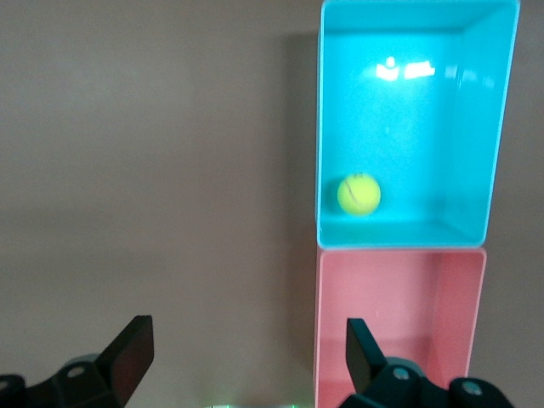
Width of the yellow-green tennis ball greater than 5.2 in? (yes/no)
no

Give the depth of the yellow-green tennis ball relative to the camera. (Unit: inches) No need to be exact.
approx. 19 in

